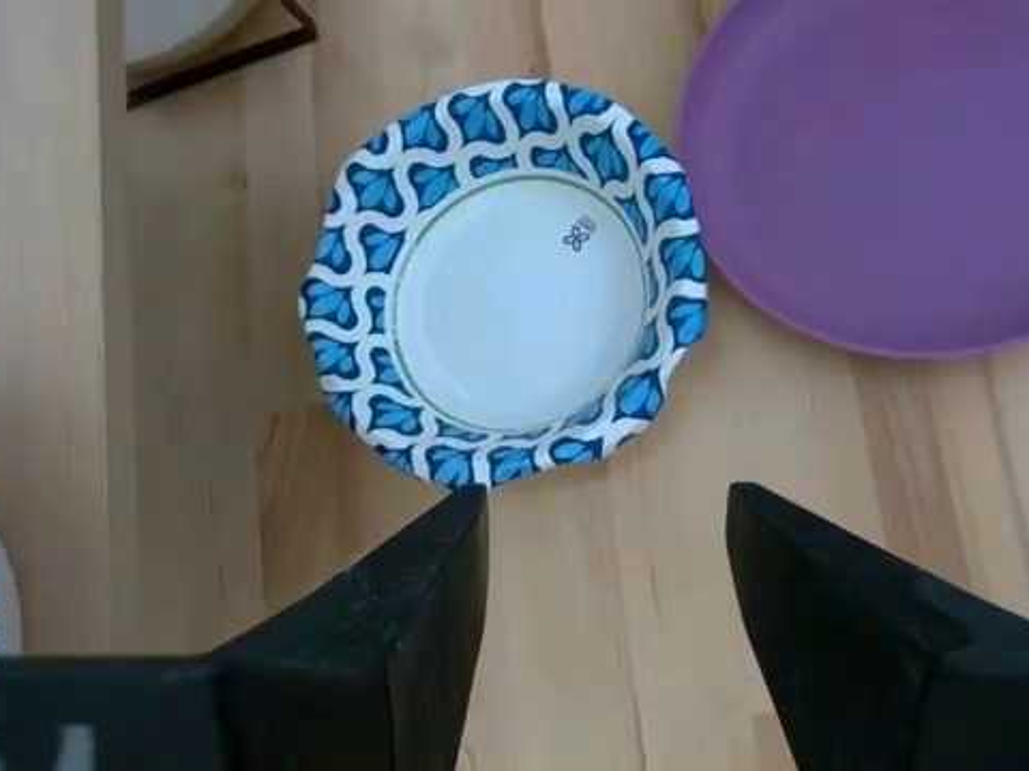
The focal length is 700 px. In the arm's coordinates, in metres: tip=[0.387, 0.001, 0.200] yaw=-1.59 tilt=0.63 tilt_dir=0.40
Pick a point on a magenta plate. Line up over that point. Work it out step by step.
Magenta plate: at (944, 148)
Spot straight below the gripper: (709, 529)
Gap right in the image ≈ 0.106 m
Gap up in the image ≈ 0.159 m
Image right, in the arm's axes = (cos(yaw), sin(yaw)) = (cos(-1.59), sin(-1.59)) = (-0.019, -1.000)
Image up, in the arm's axes = (-sin(yaw), cos(yaw)) = (1.000, -0.019)
Move = gap right × image right + gap up × image up = 0.106 × (-0.019, -1.000) + 0.159 × (1.000, -0.019) = (0.157, -0.109) m
Target = tip + move = (0.387, 0.001) + (0.157, -0.109) = (0.544, -0.108) m
Length of the move = √(0.157² + (-0.109)²) = 0.191 m
Lined up before moving (within 0.02 m)? 0.191 ≥ 0.02, so no
